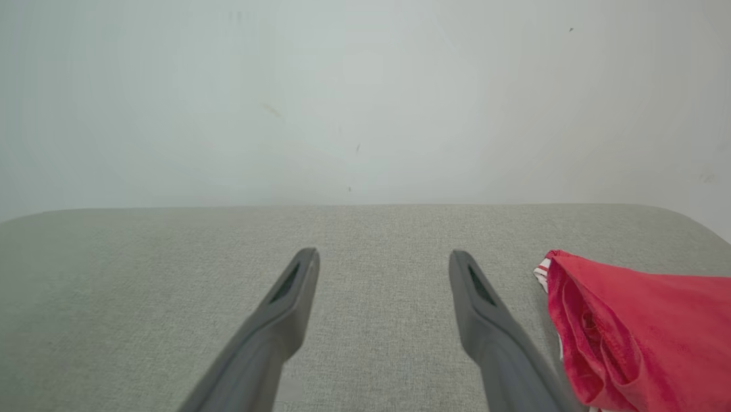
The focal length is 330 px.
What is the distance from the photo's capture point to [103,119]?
0.731 metres

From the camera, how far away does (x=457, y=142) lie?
653mm

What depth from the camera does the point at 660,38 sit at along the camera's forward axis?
522mm

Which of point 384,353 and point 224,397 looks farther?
point 384,353

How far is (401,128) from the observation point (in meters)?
0.655

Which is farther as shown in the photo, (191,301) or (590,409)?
(191,301)

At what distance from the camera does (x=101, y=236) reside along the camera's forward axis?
0.425m

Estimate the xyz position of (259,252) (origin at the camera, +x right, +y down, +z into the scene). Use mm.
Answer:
(-113, 50, 357)

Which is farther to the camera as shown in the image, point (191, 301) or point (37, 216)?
point (37, 216)

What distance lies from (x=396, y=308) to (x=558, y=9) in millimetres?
557

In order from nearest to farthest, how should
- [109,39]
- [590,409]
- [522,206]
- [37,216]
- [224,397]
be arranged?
[224,397]
[590,409]
[522,206]
[37,216]
[109,39]

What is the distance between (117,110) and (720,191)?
125.5 cm

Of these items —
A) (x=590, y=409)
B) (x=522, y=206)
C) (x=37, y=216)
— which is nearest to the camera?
(x=590, y=409)

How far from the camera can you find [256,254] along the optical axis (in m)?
0.355

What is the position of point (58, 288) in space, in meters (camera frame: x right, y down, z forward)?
(-0.304, 0.082, 0.330)

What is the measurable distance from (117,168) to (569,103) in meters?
0.955

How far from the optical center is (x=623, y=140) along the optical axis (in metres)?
0.604

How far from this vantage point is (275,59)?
24.82 inches

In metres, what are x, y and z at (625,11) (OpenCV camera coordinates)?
(0.415, -0.313, 0.515)

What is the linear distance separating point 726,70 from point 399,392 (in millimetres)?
769

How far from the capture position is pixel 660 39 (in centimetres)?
52.3

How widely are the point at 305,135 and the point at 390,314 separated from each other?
1.649 ft

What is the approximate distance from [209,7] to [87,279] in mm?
493
